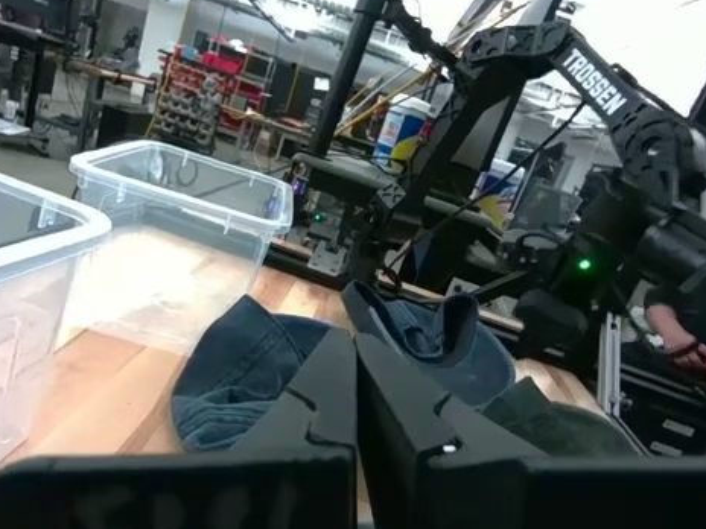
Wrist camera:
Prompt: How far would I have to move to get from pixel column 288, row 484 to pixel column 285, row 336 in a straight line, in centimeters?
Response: Roughly 40.1 centimeters.

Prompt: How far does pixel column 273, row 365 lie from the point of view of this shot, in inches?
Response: About 16.3 inches.

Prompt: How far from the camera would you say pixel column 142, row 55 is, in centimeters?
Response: Depth: 394.9 centimeters.

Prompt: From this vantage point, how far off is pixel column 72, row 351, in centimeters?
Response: About 39.8 centimeters from the camera.

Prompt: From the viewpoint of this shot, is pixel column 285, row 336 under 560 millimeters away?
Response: yes

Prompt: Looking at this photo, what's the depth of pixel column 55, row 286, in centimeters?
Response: The depth is 26.4 centimeters.

